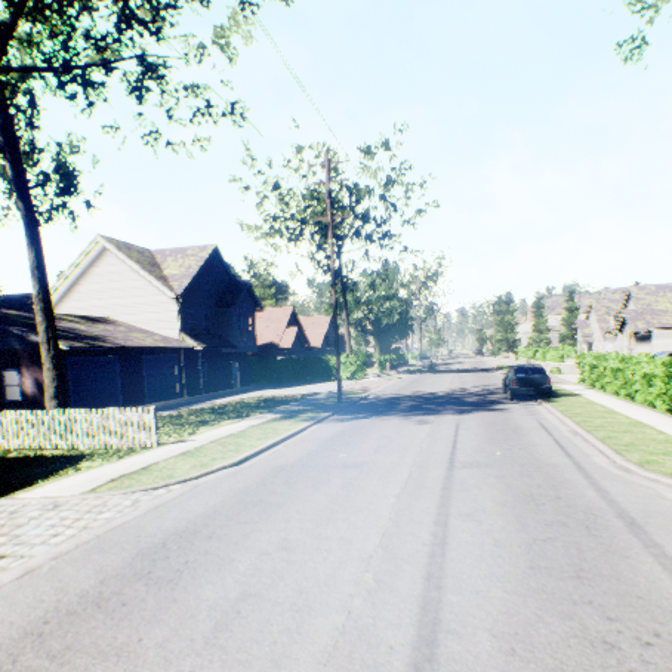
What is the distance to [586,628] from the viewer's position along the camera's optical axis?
387 cm

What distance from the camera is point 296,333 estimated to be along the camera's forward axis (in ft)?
166

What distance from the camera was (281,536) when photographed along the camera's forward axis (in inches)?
267

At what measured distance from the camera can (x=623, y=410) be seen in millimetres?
15673

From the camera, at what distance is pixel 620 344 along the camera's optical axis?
49.0 meters

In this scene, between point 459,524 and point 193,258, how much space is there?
113 ft

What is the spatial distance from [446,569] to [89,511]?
6.59 meters

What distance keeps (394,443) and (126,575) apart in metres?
8.35

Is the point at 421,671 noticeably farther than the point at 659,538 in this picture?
No

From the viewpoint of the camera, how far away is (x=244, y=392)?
115 feet

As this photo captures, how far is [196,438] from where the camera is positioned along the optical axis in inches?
611

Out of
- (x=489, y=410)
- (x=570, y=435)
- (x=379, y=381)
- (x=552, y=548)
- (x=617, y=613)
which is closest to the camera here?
(x=617, y=613)

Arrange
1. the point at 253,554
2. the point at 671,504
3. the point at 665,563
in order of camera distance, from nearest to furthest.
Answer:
the point at 665,563 → the point at 253,554 → the point at 671,504

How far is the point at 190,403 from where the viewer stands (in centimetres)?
2915

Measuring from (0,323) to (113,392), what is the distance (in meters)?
5.96

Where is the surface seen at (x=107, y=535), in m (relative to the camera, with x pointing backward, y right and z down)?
(-7.39, -3.47, 3.10)

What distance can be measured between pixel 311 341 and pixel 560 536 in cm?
5411

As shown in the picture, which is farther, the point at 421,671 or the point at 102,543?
the point at 102,543

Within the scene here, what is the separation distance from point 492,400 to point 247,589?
61.1 ft

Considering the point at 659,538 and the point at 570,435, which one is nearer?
the point at 659,538

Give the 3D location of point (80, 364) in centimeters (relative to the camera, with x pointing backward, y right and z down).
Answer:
(-2549, -1274, 168)

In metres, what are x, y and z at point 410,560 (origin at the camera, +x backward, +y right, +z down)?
(-5.62, 0.95, 2.84)

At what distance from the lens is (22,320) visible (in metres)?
26.2
